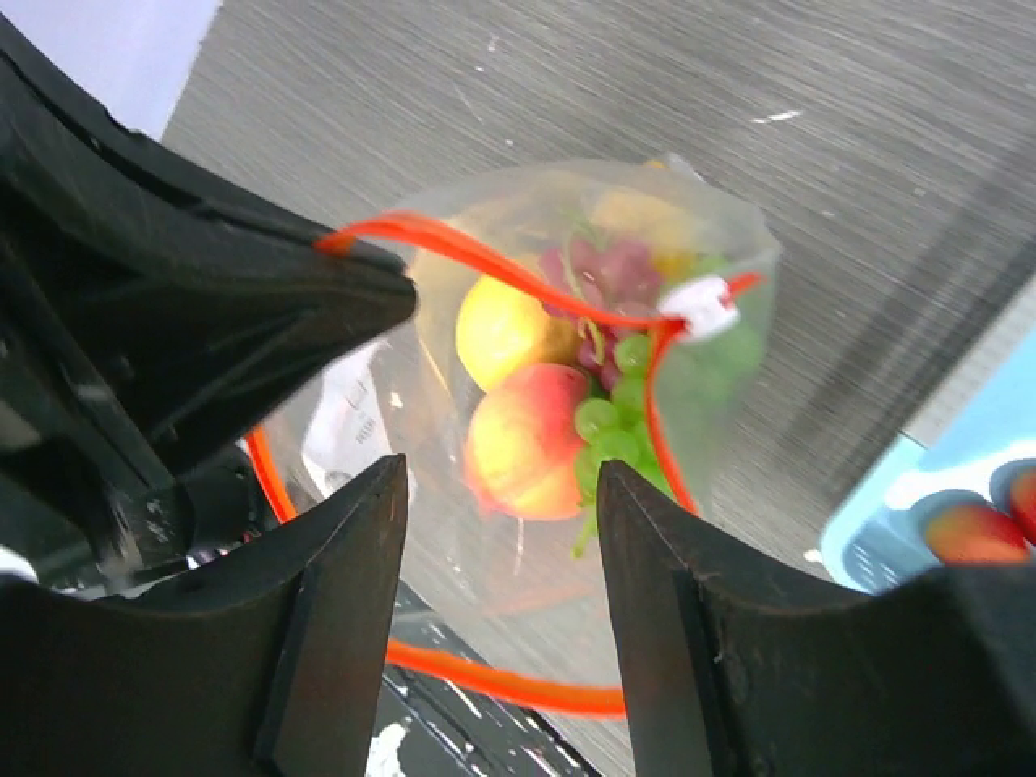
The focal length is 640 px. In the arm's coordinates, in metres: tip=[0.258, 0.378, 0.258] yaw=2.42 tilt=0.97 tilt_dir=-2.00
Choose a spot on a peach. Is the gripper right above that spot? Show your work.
Peach: pixel (523, 445)
Where the gripper would land: (666, 441)
Gap right in the picture ≈ -0.043 m
Gap up in the picture ≈ 0.001 m
Picture right, in the arm's axes = (cos(yaw), sin(yaw)) = (cos(2.42), sin(2.42)) = (-0.751, 0.661)
Picture up, in the arm's axes = (-sin(yaw), cos(yaw)) = (-0.661, -0.751)
Move = gap right · picture right + gap up · picture up = -0.043 · (-0.751, 0.661) + 0.001 · (-0.661, -0.751) = (0.032, -0.029) m
Goal = tip + move = (0.258, 0.378) + (0.032, -0.029) = (0.290, 0.349) m
Length of the move = √(0.032² + (-0.029)²) = 0.043 m
Lined up (within 0.02 m)? 0.043 ≥ 0.02, so no
